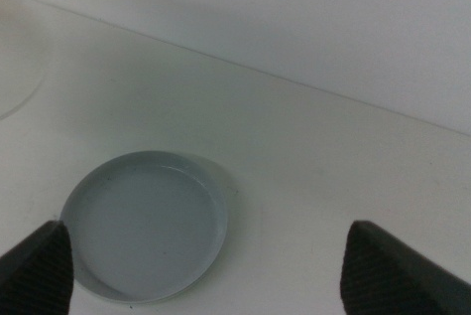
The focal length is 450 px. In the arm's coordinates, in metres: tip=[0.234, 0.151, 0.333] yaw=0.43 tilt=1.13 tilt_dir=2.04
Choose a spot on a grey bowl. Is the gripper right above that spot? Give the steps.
Grey bowl: at (146, 226)
Spot straight below the gripper: below the image
Error right in the image ≈ -0.073 m
Error up in the image ≈ 0.222 m
Image right, in the arm's axes = (cos(yaw), sin(yaw)) = (cos(0.43), sin(0.43)) = (0.909, 0.417)
Image up, in the arm's axes = (-sin(yaw), cos(yaw)) = (-0.417, 0.909)
Move = error right * image right + error up * image up = -0.073 * (0.909, 0.417) + 0.222 * (-0.417, 0.909) = (-0.159, 0.171) m
Target = tip + move = (0.234, 0.151) + (-0.159, 0.171) = (0.075, 0.322) m
Length of the move = sqrt((-0.159)^2 + 0.171^2) = 0.233 m
Lined up (within 0.02 m)? 0.233 >= 0.02, so no
